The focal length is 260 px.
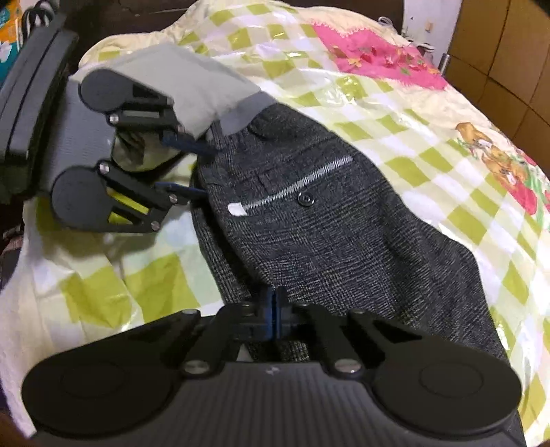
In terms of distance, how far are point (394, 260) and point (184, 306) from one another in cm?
16.4

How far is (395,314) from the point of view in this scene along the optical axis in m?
0.167

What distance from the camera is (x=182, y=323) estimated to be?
3.03 inches

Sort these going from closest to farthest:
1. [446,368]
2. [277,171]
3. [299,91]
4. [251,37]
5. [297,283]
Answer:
[446,368] < [297,283] < [277,171] < [299,91] < [251,37]

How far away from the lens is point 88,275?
0.157 m

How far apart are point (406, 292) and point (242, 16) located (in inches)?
27.86

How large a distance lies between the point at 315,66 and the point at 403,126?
0.224 meters

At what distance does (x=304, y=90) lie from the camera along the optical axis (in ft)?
1.417

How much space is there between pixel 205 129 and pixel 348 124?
0.757 feet

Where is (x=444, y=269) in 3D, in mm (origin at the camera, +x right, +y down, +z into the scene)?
(150, 32, 183)

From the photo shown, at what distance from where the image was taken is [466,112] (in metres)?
0.685

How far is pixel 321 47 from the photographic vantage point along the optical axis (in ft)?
1.845

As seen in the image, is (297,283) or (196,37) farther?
(196,37)

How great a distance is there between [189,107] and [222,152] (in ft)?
0.249

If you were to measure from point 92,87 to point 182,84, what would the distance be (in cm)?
16.8

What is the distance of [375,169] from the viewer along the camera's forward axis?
0.757 feet

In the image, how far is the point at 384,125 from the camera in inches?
15.92

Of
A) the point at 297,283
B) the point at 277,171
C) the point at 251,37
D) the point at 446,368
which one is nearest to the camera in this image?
the point at 446,368

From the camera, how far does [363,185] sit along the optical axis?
224 millimetres

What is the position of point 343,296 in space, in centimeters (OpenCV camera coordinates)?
(5.2, 4.7, 17.6)

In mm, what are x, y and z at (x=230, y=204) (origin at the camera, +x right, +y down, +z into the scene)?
(-36, -24, 222)

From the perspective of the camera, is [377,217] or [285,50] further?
[285,50]
